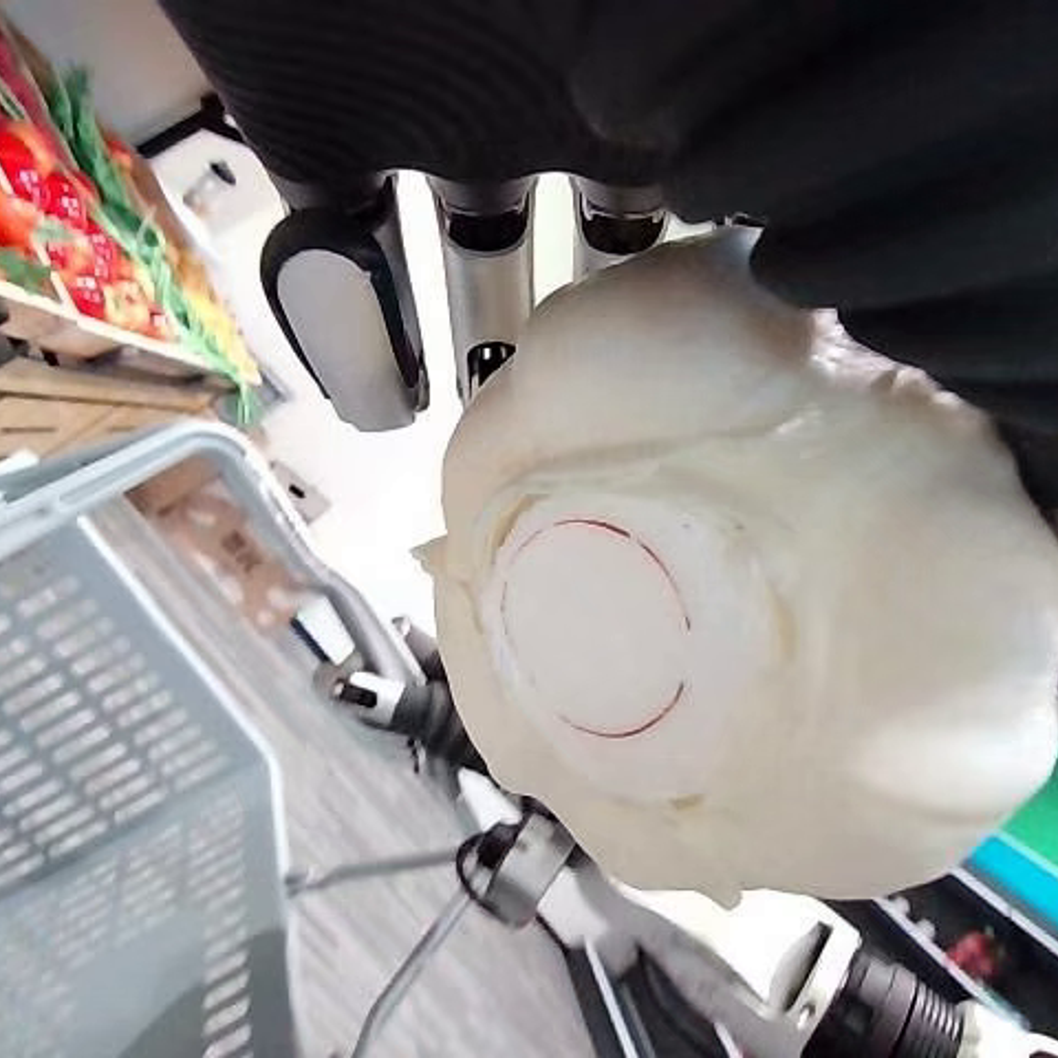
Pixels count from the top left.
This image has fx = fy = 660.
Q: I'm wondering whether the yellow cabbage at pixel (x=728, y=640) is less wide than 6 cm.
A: nope
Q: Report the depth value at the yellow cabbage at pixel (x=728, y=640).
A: roughly 8 cm
